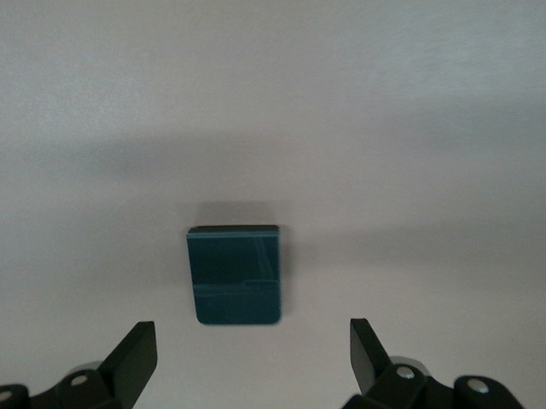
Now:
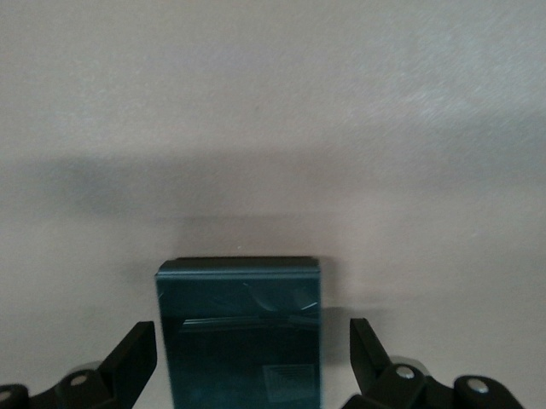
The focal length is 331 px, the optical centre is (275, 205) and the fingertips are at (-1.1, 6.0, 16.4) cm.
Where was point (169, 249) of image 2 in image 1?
[191, 220]
